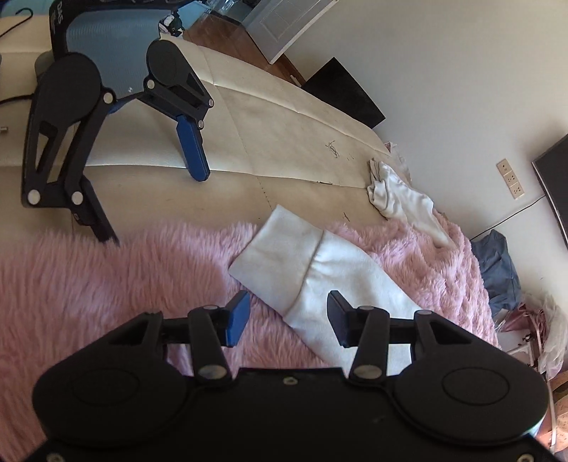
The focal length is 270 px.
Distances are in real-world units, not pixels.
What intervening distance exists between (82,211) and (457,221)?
6.091 feet

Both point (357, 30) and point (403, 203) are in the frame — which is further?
point (357, 30)

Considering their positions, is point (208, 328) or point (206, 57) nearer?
point (208, 328)

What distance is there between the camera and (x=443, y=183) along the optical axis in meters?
1.545

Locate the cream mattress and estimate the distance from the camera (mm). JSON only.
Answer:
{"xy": [284, 142], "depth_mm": 405}

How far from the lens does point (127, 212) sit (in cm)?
17.4

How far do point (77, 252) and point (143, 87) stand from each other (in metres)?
0.115

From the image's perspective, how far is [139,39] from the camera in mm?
121

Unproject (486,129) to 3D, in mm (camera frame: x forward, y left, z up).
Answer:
(1303, -1296, 677)

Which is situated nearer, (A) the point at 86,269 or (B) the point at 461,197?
(A) the point at 86,269

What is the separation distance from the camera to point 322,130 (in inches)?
21.61

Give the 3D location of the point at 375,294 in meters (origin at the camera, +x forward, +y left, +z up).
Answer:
(0.259, -0.087, -0.064)

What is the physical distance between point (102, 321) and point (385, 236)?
354 mm

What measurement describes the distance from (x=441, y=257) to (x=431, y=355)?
1.595 ft

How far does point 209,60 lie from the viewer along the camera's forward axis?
1.237 feet

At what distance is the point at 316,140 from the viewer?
1.627 feet

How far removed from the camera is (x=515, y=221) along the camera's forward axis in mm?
1255

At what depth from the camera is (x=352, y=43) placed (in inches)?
69.40
